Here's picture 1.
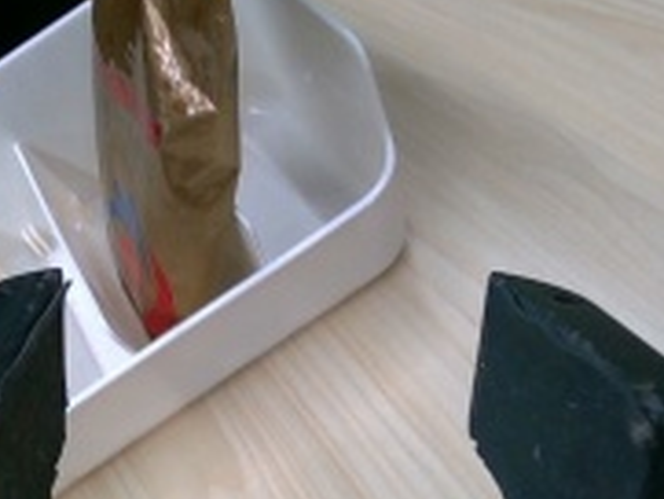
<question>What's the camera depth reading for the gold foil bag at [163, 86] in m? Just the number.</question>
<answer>0.24</answer>
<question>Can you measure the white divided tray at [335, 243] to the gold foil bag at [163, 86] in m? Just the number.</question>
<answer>0.08</answer>
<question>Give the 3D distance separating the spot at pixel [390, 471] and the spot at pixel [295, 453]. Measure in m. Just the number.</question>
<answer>0.03</answer>
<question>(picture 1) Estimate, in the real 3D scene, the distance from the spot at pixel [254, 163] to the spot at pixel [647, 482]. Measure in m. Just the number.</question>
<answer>0.31</answer>
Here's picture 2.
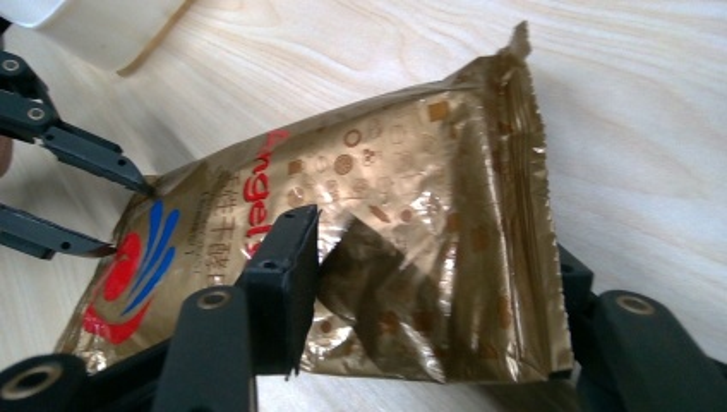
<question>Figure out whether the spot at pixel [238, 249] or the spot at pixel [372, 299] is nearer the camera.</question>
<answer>spot at pixel [372, 299]</answer>
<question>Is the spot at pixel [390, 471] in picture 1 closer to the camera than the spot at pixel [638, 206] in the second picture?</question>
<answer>no</answer>
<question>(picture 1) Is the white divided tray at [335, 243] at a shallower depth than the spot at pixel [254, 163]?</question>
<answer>yes</answer>
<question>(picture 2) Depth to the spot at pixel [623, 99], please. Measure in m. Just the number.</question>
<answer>0.12</answer>
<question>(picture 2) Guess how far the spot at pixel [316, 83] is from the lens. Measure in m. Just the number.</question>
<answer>0.18</answer>
